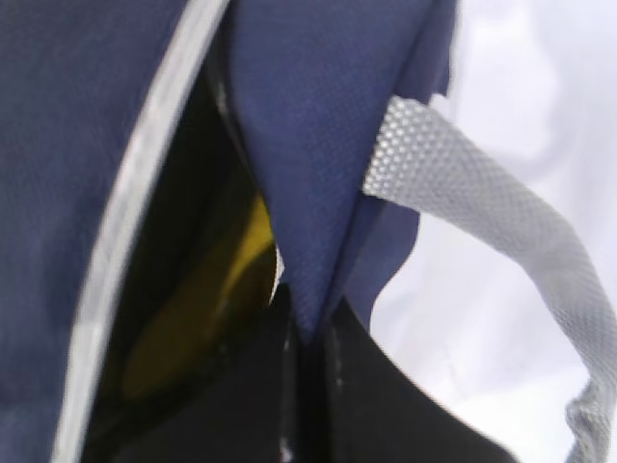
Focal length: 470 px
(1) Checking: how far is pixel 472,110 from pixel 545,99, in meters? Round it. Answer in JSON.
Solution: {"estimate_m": 0.04}
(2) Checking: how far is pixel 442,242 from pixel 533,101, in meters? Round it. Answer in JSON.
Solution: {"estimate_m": 0.11}
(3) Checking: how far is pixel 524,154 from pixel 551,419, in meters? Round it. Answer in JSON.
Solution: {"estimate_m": 0.17}
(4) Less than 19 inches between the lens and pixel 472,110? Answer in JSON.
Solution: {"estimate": true}
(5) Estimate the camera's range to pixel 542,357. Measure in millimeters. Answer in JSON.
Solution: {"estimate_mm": 302}
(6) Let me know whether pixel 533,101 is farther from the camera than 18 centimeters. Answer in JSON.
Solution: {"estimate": true}
